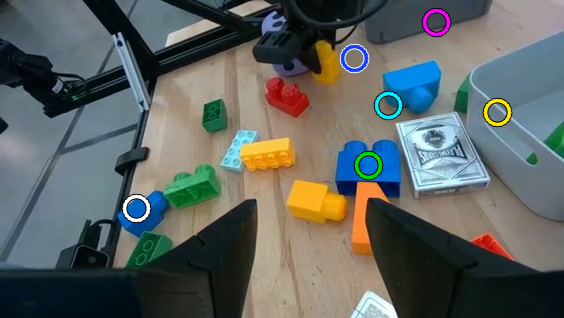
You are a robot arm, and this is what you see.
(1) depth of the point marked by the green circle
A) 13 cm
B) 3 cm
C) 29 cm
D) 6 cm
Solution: C) 29 cm
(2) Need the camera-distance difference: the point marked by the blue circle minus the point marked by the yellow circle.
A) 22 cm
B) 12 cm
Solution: A) 22 cm
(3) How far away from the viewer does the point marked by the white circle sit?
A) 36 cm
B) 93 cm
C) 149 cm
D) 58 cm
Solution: A) 36 cm
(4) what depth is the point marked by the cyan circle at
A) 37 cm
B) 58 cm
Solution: A) 37 cm
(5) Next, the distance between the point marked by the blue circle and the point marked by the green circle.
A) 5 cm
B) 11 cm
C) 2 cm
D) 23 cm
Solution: D) 23 cm
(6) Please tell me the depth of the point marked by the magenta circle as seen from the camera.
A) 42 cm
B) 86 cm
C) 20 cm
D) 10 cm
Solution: A) 42 cm
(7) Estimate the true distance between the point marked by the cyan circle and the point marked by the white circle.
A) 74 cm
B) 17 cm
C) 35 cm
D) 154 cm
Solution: C) 35 cm
